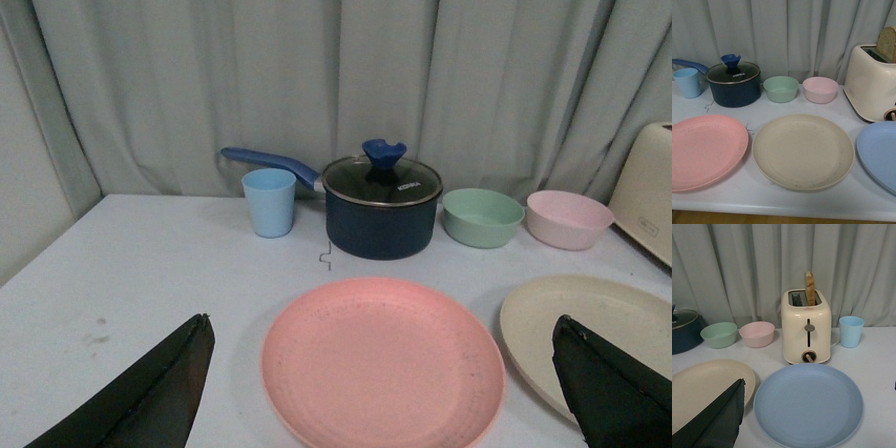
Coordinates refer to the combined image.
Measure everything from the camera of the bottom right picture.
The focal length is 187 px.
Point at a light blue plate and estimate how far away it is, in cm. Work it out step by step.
Location: (808, 403)
Edge pixels: (753, 405), (863, 405)
Size in the image = 863 − 753 = 110 px
Physical size ≈ 22.3 cm
Depth = focal length × physical size ÷ size in the image = 187 × 22.3 ÷ 110 = 37.9 cm
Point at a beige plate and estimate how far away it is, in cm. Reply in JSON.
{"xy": [696, 394], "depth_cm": 43.3}
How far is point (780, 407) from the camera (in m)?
0.398
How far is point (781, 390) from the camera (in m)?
0.441
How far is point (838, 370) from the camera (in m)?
0.464
